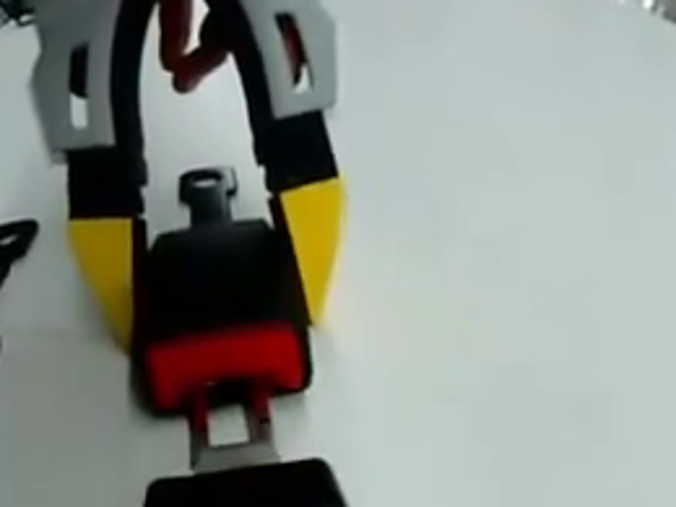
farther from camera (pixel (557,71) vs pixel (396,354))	Pixel (557,71)
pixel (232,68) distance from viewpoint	16.6 in
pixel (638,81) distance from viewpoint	18.4 in
